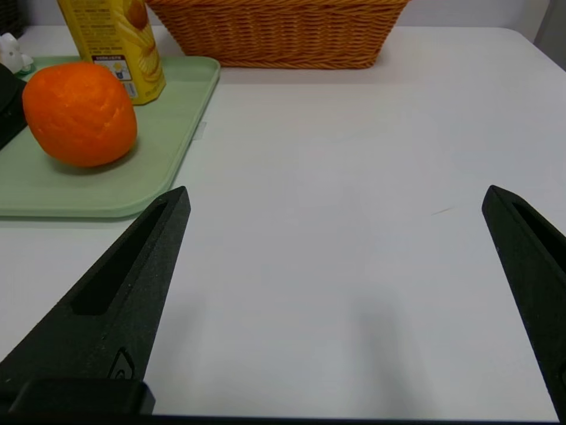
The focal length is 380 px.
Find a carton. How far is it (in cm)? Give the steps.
Position in the image: (116, 47)
Opposite edges: (80, 57), (154, 37)
Size in pixels = √((154 − 80)² + (57 − 37)²) = 77 px
Physical size ≈ 6.7 cm
Depth = focal length × physical size / size in pixels = 380 × 6.7 / 77 = 33.1 cm
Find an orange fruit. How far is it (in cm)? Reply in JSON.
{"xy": [79, 114], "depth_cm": 25.5}
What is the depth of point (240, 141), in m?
0.326
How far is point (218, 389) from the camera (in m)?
0.177
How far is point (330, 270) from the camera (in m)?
0.227
